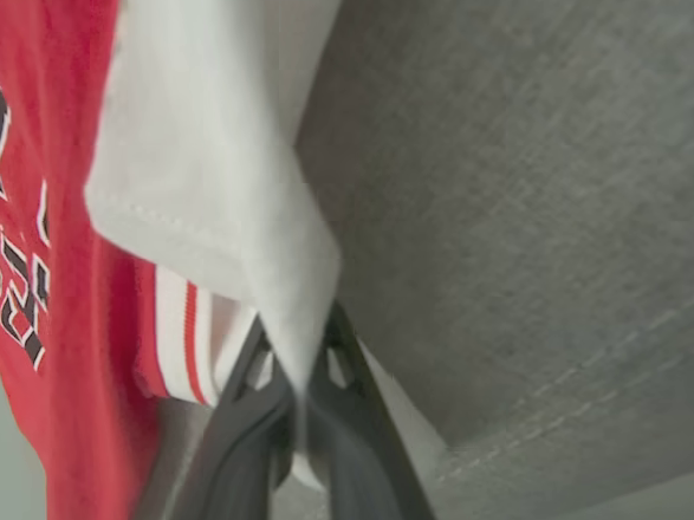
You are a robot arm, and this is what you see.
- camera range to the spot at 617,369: 8.9 centimetres
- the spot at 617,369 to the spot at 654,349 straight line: 0.7 centimetres
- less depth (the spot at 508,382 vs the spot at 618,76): the spot at 618,76
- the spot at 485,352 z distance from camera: 10.2 centimetres
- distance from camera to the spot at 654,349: 8.4 centimetres
